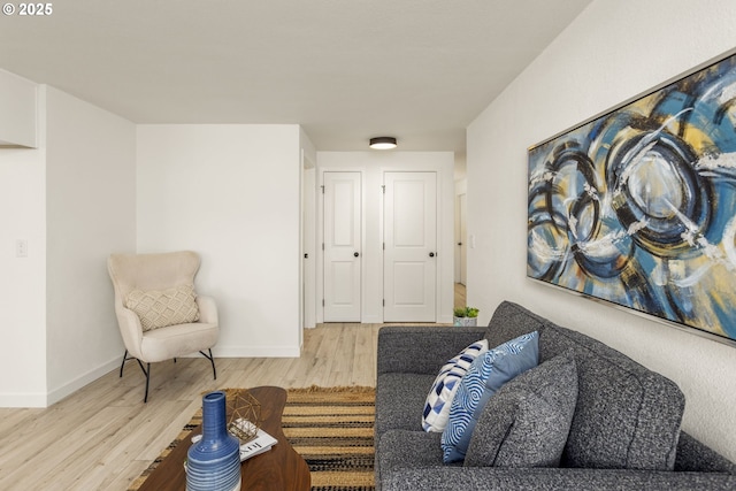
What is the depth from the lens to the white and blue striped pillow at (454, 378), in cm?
146.6
